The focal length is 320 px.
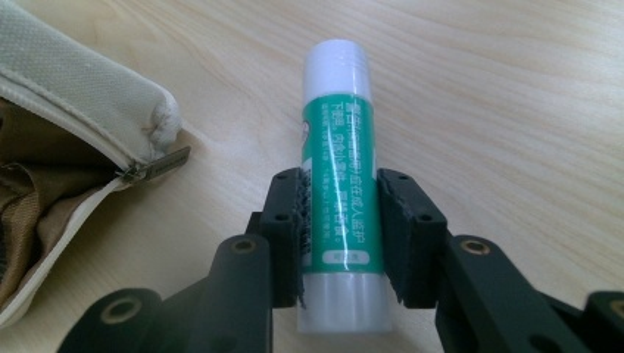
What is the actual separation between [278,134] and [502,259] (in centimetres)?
10.5

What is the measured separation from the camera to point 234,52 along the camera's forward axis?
173 mm

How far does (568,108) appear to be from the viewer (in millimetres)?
140

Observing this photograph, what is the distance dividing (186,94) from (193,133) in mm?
25

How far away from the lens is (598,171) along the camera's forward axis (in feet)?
0.413

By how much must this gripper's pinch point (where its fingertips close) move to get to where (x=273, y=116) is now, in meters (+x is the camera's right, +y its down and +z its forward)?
(-0.027, -0.037, 0.040)

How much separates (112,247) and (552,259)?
0.169 m

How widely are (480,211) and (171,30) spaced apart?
0.189 meters

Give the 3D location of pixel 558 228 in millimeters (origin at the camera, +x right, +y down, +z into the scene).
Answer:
(92, 19, 118)

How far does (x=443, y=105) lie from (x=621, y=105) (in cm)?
7.4

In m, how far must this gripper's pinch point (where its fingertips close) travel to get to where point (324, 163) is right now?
0.024

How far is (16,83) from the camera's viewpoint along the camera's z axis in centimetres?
7.5

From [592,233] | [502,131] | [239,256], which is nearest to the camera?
[239,256]

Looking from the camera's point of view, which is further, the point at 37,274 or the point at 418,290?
the point at 37,274

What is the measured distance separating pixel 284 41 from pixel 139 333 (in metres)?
0.158

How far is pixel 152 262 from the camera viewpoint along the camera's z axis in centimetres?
12.6

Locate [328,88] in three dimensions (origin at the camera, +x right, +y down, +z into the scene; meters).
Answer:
(0.006, -0.029, 0.105)

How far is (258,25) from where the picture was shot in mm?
181

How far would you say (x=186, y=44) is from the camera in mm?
180

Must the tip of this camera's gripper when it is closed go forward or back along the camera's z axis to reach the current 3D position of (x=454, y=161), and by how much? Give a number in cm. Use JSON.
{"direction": "forward", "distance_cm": 2.1}

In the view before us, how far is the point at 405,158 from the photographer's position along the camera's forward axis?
13.7 centimetres

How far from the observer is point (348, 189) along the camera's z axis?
89 mm

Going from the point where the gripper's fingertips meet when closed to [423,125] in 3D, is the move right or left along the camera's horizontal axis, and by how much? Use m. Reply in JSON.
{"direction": "right", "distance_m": 0.041}

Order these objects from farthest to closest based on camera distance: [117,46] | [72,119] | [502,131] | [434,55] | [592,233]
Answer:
1. [117,46]
2. [434,55]
3. [502,131]
4. [592,233]
5. [72,119]

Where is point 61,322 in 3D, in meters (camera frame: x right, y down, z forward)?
(-0.093, 0.055, 0.119)

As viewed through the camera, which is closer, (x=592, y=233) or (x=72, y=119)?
(x=72, y=119)

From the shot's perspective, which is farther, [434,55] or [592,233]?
[434,55]
